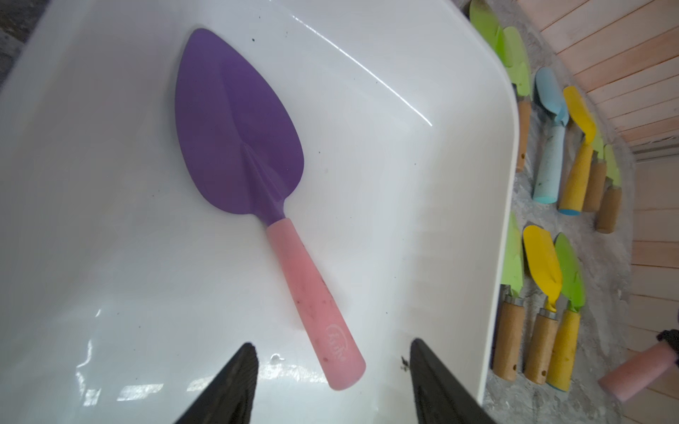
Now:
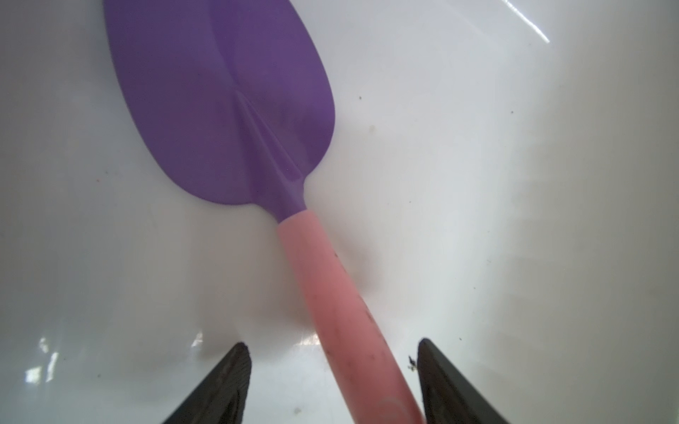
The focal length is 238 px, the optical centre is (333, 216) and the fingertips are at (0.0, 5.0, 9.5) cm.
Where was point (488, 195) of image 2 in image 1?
[400, 215]
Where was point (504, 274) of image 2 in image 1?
[412, 267]
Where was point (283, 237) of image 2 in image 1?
[270, 235]
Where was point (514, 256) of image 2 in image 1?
[419, 255]
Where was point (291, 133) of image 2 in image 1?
[275, 171]
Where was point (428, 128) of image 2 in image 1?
[361, 171]
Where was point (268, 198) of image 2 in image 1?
[261, 210]
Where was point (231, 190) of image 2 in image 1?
[237, 204]
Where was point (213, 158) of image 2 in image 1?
[228, 185]
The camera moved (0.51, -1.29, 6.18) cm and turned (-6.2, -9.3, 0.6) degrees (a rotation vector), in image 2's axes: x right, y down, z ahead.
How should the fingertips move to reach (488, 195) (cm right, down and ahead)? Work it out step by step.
Match in image 1: (400, 215)
Lens distortion: small
Without the rotation = (400, 215) rotated by (6.2, 9.3, -0.6) degrees = (445, 187)
Shift in x = 445 − 488 = -43 px
Pixels from centre = 445 − 333 = 112 px
Depth = (focal length × move right − pixels from centre × move ahead) / shift = (238 × 0.51 − 112 × 6.18) / (-43) = (121.38 − 692.16) / (-43) = -570.78 / (-43) = 13.3 cm
Right of the camera = (x − centre x) × depth / focal length = (488 − 333) × 13.3 / 238 = 8.7 cm
Down from the camera = (y − centre y) × depth / focal length = (195 − 216) × 13.3 / 238 = -1.2 cm
From the fingertips = (right, down, depth) − fingertips = (8.7, -1.2, 13.3) − (0.0, 5.0, 9.5) = (8.7, -6.2, 3.8) cm
Is that point where the fingertips would close? no
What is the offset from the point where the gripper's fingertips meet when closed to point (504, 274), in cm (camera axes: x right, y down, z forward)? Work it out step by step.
Match in image 1: (412, 267)
Lens distortion: small
Without the rotation = (412, 267) rotated by (6.2, 9.3, -0.6) degrees = (456, 242)
Shift in x = 456 − 504 = -48 px
Pixels from centre = 456 − 333 = 123 px
Depth = (focal length × move right − pixels from centre × move ahead) / shift = (238 × 0.51 − 123 × 6.18) / (-48) = (121.38 − 760.14) / (-48) = -638.76 / (-48) = 13.3 cm
Right of the camera ≈ 9.6 cm
Down from the camera ≈ 3.0 cm
From the fingertips = (right, down, depth) − fingertips = (9.6, 3.0, 13.3) − (0.0, 5.0, 9.5) = (9.6, -2.0, 3.8) cm
Is that point where the fingertips would close? no
